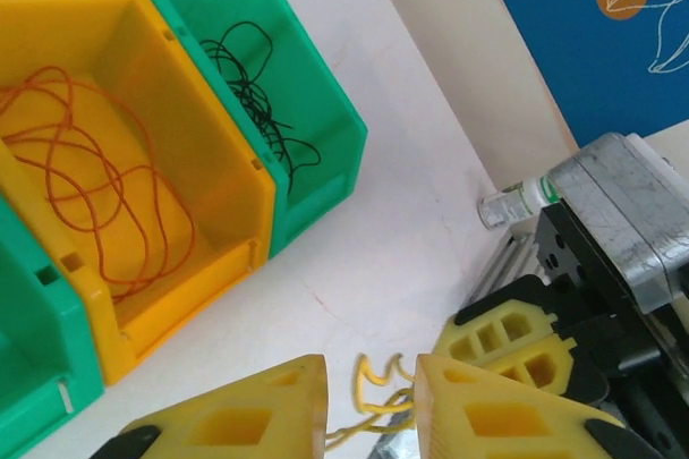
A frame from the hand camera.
remaining gripper advance to the yellow bin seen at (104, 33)? Report lengths in mm. No need to be exact. Answer: 205
The yellow bin sideways from the fingers: how far? Report lengths in mm. No need to be exact. Positive means right. Answer: -153
For the hand to aim right at the yellow bin, up or down according to its camera? Answer: up
